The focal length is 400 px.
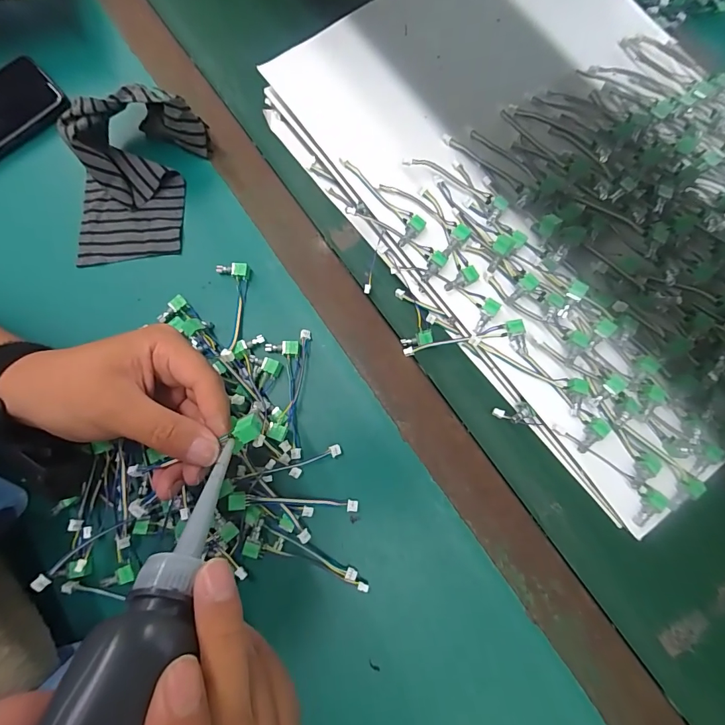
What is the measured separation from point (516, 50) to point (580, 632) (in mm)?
493

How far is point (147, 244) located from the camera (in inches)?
14.35

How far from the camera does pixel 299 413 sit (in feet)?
1.084

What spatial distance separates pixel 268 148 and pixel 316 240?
12.9 centimetres

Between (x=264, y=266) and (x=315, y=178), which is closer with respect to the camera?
(x=264, y=266)

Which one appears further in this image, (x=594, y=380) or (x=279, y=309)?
(x=279, y=309)

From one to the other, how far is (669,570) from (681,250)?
254 mm

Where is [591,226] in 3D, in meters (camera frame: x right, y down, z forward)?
(0.188, -0.112, 0.330)

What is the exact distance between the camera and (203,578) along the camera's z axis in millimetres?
154

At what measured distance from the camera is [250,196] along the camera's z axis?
1.258ft

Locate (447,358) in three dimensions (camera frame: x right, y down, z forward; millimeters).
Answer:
(75, -3, 352)

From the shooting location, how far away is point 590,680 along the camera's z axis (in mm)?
279

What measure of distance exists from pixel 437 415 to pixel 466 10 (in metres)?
0.391

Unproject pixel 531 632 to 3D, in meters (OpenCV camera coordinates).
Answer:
(0.120, 0.192, 0.286)

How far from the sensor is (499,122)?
1.144 ft

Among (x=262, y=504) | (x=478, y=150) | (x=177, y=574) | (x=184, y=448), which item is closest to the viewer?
(x=177, y=574)

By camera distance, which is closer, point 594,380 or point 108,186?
point 594,380

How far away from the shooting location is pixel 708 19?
0.450 m

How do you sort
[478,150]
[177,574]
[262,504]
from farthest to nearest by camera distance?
1. [478,150]
2. [262,504]
3. [177,574]

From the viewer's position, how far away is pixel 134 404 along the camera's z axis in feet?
0.718

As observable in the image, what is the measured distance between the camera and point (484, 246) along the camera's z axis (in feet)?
1.050

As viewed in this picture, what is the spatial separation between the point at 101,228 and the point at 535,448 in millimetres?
435

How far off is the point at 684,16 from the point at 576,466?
0.505 meters
